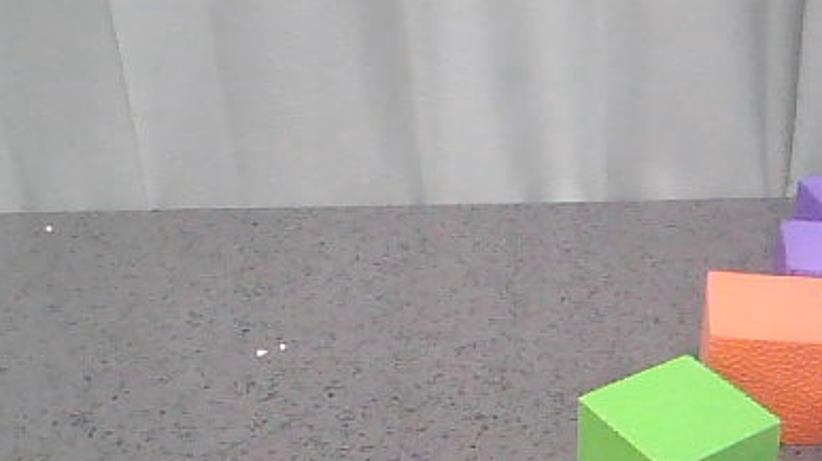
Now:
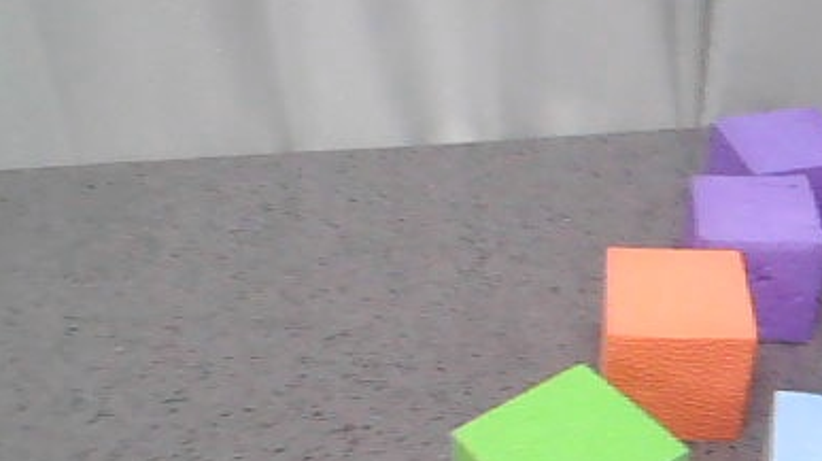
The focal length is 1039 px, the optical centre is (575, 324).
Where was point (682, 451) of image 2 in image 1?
[777, 422]
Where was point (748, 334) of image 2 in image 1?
out of view
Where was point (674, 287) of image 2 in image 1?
[770, 302]
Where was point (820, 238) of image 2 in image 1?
out of view
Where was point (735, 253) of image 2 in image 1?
[821, 281]
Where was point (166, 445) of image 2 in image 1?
[327, 420]
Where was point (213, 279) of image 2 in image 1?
[361, 298]
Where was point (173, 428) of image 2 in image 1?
[330, 409]
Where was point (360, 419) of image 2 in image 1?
[489, 410]
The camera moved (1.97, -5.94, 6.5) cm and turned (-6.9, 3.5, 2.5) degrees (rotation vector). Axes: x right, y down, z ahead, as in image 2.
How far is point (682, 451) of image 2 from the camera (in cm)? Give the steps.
Match in image 1: (777, 422)
Lens distortion: small
Corrected for the turn = (777, 422) rotated by (6.9, -3.5, -2.5) degrees = (712, 289)
Disparity in y = 289 - 451 = -162 px
Pixels from centre = 289 - 324 = -35 px
Depth = (focal length * move down - pixels from centre * move ahead) / disparity = (1039 * (-5.94) - (-35) * 6.5) / (-162) = (-6171.66 - (-227.5)) / (-162) = -5944.16 / (-162) = 36.7 cm
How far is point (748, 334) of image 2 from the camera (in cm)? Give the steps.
Match in image 1: out of view, so can't triangulate
Depth by eye: about 41.5 cm
